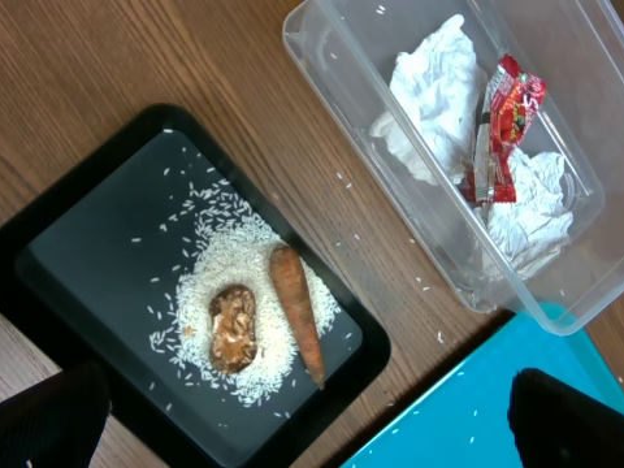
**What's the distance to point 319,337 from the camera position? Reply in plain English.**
The z-distance from the camera to point 319,337 is 14.3 inches.

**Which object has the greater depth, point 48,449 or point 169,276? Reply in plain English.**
Of the pair point 48,449 and point 169,276, the one farther out is point 169,276.

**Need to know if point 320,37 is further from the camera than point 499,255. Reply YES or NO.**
YES

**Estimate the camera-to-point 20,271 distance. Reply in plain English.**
Point 20,271 has a depth from the camera of 12.3 inches.

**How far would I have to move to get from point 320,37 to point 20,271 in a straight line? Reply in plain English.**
The distance from point 320,37 to point 20,271 is 11.8 inches.

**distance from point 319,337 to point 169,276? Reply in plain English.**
Straight-line distance, point 319,337 to point 169,276: 5.3 inches.

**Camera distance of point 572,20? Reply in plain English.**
Along the camera's viewing axis, point 572,20 is 12.8 inches out.

